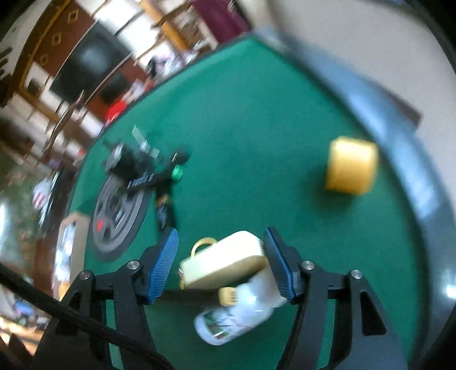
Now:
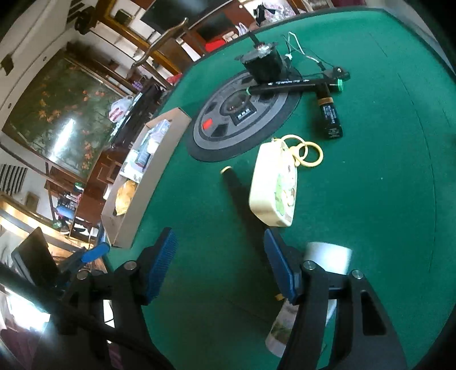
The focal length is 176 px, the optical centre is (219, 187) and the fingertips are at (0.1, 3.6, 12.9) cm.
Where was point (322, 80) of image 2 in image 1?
[161, 174]
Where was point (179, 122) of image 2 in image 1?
[81, 225]
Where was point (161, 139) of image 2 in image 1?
[72, 244]
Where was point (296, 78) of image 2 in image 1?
[150, 170]
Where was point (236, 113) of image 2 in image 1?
[114, 215]
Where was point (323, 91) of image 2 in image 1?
[160, 188]
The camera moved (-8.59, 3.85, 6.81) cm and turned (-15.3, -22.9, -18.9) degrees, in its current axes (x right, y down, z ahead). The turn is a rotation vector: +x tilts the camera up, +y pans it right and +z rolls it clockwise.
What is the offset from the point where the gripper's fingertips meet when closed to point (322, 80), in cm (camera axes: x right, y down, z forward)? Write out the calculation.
Match in image 1: (161, 174)
Lens distortion: too large to triangulate
Estimated depth ~ 14.8 cm
Right of the camera ~ 11.9 cm
Down from the camera ~ -12.4 cm
Offset = (right, down, depth) - fingertips = (11.9, -12.4, 14.8) - (0.1, 3.6, 12.9) = (11.8, -16.0, 1.9) cm
Between the fingers? no
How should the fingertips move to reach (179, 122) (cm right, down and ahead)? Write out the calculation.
Match in image 1: (81, 225)
Lens distortion: too large to triangulate
Estimated depth ~ 31.4 cm
Right of the camera ~ -7.6 cm
Down from the camera ~ -12.5 cm
Offset = (right, down, depth) - fingertips = (-7.6, -12.5, 31.4) - (0.1, 3.6, 12.9) = (-7.7, -16.1, 18.5) cm
Between the fingers? no
